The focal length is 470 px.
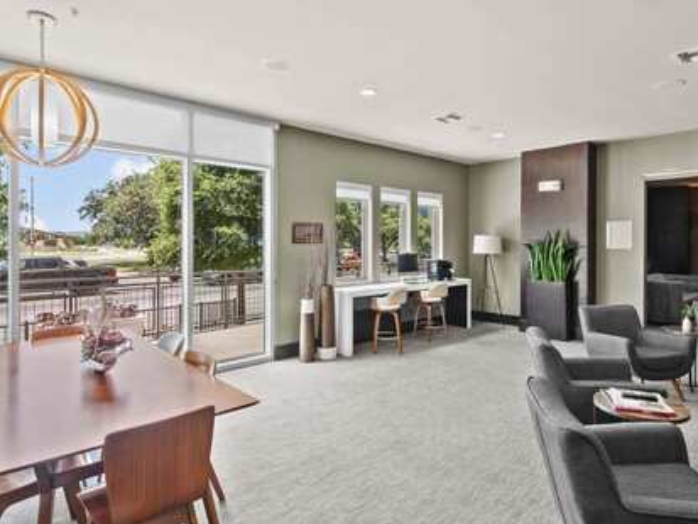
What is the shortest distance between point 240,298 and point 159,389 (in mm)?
3997

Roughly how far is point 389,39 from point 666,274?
7.63 metres

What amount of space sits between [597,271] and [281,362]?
15.8ft

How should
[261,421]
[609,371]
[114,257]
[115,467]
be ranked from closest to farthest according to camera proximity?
[115,467] < [609,371] < [261,421] < [114,257]

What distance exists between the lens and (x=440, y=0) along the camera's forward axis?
273cm

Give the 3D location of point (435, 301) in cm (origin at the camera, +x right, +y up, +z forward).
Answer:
(130, -58, 698)

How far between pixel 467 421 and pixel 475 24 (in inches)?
117

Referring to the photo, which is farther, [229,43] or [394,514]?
[229,43]

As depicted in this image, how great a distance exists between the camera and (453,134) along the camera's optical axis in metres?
6.20

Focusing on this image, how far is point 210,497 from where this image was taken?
2.11m

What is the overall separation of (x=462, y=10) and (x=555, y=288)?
510 cm

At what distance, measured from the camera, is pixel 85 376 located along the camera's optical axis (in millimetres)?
2465

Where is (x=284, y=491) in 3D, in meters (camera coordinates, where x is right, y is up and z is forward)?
(-0.37, -1.33, 2.80)

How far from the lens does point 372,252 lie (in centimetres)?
715

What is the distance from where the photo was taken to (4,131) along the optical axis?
8.18 feet

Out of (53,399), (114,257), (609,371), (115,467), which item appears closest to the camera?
(115,467)

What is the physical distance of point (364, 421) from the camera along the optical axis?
382 centimetres

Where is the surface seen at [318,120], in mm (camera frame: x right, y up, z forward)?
(-360, 1709, 5582)

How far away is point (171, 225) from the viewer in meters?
5.32

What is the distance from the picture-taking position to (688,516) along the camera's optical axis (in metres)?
1.56

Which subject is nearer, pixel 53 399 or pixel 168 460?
pixel 168 460

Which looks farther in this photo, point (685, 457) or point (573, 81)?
point (573, 81)

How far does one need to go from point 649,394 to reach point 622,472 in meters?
0.79
